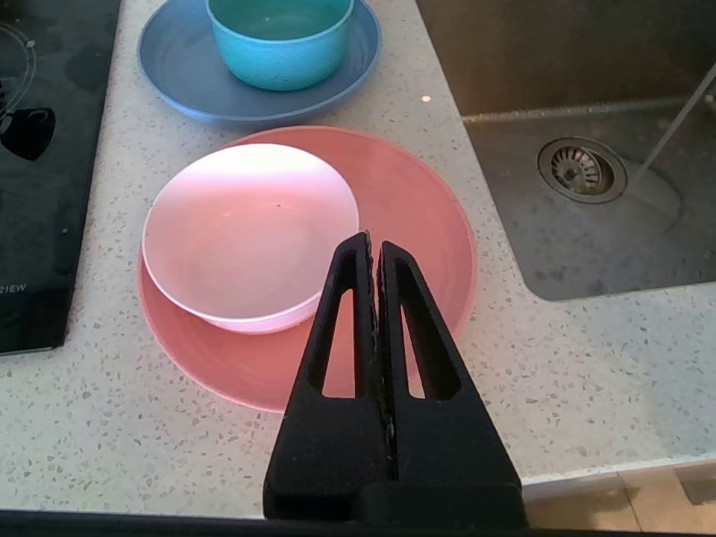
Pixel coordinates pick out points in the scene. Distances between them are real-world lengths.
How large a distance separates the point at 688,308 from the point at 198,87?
0.394 meters

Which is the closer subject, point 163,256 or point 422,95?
point 163,256

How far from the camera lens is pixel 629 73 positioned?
72.0 centimetres

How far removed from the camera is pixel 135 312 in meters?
0.306

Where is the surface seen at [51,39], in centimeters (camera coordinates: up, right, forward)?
(21.2, -28.4, 42.6)

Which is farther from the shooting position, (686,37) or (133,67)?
(686,37)

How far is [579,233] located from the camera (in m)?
0.622

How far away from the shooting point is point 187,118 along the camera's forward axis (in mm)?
388

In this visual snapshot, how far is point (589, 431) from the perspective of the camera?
28.4 cm

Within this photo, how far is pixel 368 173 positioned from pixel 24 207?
0.253 metres

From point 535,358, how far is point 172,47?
15.05 inches

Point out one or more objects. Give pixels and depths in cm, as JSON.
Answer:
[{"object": "salmon plate", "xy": [424, 216], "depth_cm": 32.8}]

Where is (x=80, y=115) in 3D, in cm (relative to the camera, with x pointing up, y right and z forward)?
(12.6, -23.0, 38.3)

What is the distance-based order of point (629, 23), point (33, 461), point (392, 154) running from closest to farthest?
point (33, 461) < point (392, 154) < point (629, 23)

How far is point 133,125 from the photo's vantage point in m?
0.384

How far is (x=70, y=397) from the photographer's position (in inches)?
10.87

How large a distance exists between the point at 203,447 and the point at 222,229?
13.9 centimetres

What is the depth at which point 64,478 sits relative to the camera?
25.4 centimetres
